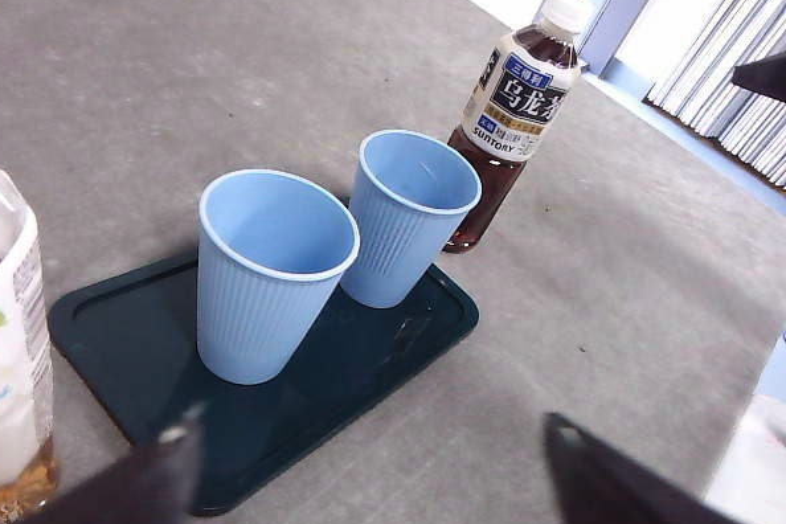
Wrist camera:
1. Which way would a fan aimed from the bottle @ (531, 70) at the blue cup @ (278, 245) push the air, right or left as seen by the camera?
left
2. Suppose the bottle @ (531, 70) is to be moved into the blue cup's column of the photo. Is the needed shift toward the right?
no
